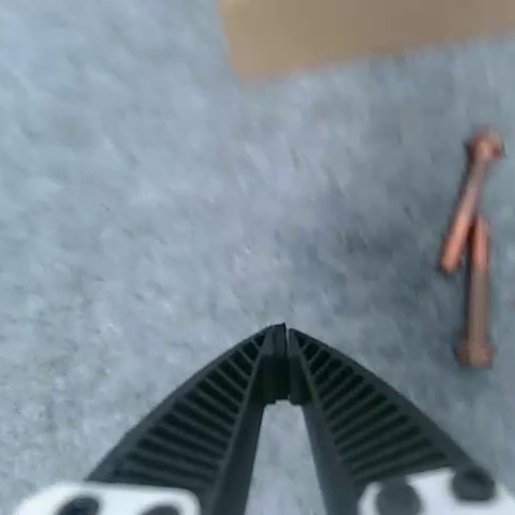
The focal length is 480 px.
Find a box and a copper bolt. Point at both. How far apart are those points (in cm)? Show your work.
Box: pixel (276, 37), depth ≈ 22.9 cm
Copper bolt: pixel (485, 147), depth ≈ 23.9 cm
Gap in the image plane ≈ 11.3 cm
Depth gap = 23.9 − 22.9 = 1.0 cm
Total distance = √(gap in the image plane² + depth gap²) = √(11.3² + 1.0²) = 11.3 cm
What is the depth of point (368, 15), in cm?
22.8
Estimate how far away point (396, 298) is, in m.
0.237
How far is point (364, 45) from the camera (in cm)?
25.1
